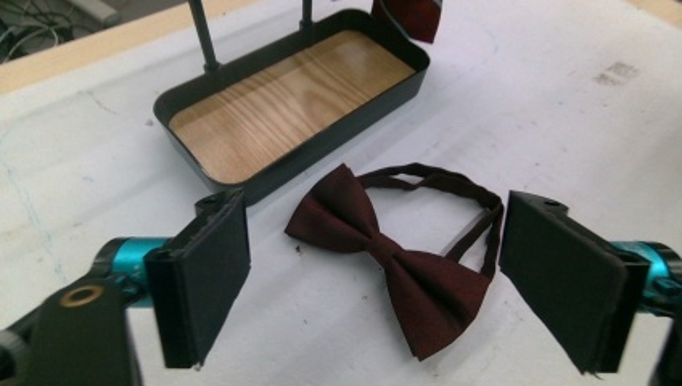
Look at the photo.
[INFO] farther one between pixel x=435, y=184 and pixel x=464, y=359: pixel x=435, y=184
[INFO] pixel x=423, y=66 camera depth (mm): 287
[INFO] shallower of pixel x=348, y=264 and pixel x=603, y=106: pixel x=348, y=264
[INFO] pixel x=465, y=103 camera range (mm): 300
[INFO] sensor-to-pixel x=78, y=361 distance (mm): 47
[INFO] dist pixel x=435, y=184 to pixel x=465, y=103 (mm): 99
